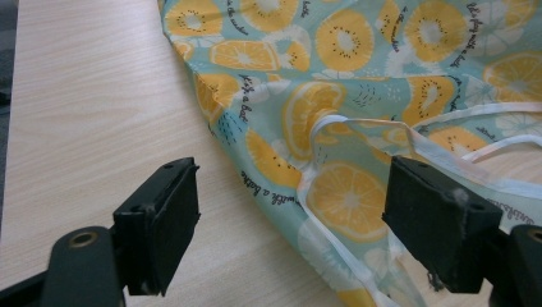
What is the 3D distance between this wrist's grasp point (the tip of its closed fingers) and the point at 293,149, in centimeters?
5.2

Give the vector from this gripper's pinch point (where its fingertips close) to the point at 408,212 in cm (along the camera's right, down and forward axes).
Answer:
(3.3, 1.2, -2.6)

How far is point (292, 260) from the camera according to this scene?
5.34 inches

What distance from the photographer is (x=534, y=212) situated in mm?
159

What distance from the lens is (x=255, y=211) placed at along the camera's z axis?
0.152 m

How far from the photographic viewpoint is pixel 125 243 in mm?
65

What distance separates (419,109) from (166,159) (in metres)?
0.171

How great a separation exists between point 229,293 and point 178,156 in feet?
0.288

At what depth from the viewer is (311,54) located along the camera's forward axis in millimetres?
207

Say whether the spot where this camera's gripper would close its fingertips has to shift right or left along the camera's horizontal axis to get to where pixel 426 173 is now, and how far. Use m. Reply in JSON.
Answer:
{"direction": "right", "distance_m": 0.037}

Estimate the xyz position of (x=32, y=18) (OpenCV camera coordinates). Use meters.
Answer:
(-0.239, -0.136, 0.278)

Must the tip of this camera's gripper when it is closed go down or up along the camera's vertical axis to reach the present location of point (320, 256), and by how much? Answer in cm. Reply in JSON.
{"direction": "down", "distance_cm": 3.7}

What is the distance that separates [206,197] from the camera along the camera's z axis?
0.156 m

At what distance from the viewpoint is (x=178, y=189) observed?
80 mm

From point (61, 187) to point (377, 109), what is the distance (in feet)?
0.639

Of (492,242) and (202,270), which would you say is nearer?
(492,242)

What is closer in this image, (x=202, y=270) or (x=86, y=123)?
(x=202, y=270)

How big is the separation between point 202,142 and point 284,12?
0.118m

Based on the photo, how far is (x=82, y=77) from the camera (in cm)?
22.1

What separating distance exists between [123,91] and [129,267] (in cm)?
18.2

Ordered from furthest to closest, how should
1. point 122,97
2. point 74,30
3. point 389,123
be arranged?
point 74,30 > point 122,97 > point 389,123

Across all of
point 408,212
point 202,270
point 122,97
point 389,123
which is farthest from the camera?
point 122,97

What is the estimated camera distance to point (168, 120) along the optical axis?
193 mm

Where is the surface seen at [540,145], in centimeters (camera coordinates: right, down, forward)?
(19.2, -0.6, 19.5)

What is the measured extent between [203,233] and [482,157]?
0.617 ft

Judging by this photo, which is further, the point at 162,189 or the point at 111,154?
the point at 111,154

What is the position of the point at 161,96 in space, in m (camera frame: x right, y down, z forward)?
(-0.082, -0.043, 0.209)
